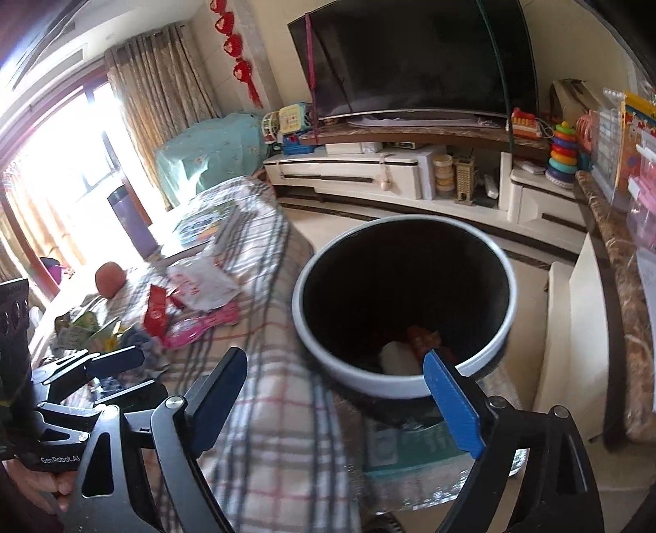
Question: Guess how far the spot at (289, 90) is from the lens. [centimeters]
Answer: About 146.8 centimeters from the camera.

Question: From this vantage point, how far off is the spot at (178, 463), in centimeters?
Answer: I'd estimate 4.2 centimeters.

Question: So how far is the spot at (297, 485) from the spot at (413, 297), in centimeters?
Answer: My estimate is 25.8 centimeters.

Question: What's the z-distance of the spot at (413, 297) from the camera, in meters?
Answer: It's 0.319 meters away.

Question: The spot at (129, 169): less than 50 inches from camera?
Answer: no

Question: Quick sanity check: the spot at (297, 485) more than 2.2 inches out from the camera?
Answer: yes

